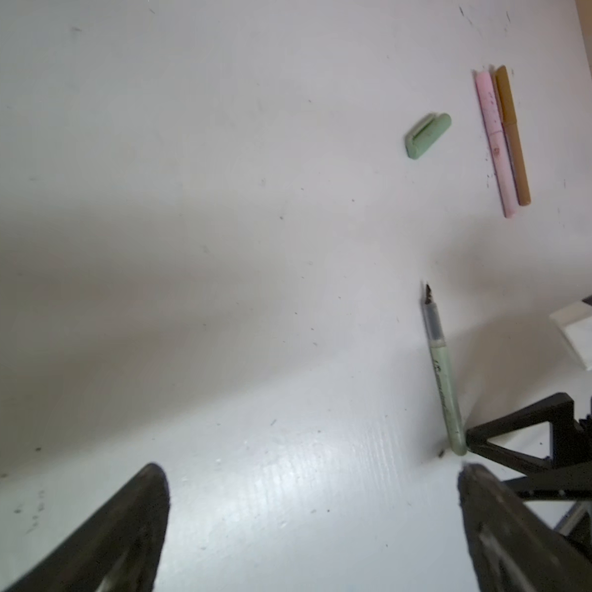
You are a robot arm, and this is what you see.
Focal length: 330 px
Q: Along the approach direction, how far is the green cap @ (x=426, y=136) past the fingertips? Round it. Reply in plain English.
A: The gripper's remaining advance to be level with the green cap @ (x=426, y=136) is 9 inches.
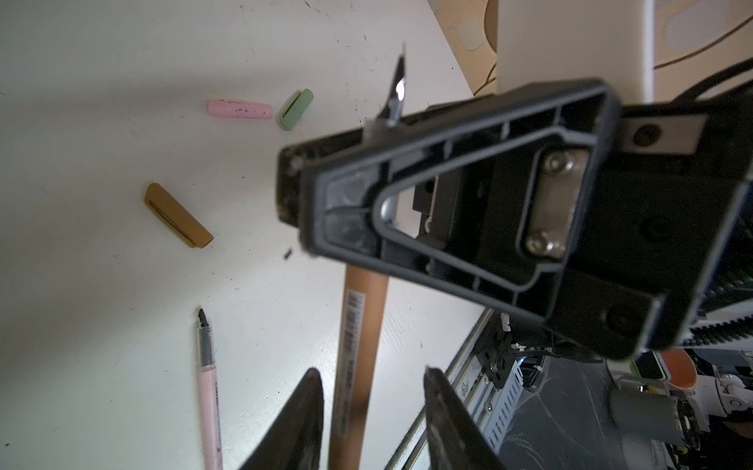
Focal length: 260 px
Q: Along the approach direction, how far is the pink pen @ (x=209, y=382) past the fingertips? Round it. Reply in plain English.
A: The gripper's remaining advance to be level with the pink pen @ (x=209, y=382) is 3 inches.
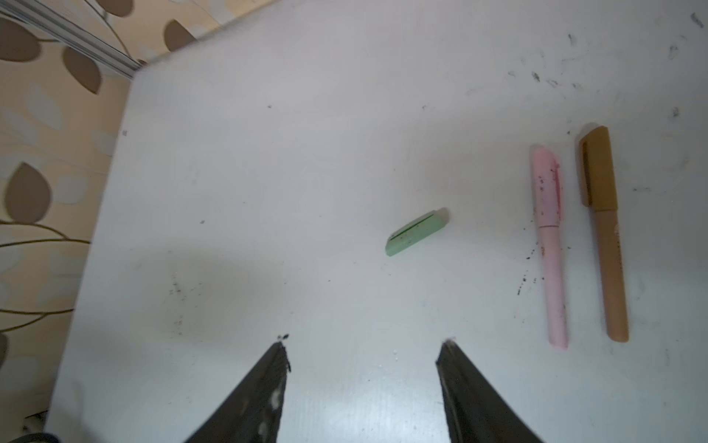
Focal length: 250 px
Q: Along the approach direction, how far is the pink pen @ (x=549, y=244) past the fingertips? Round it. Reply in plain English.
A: The gripper's remaining advance to be level with the pink pen @ (x=549, y=244) is 4 inches.
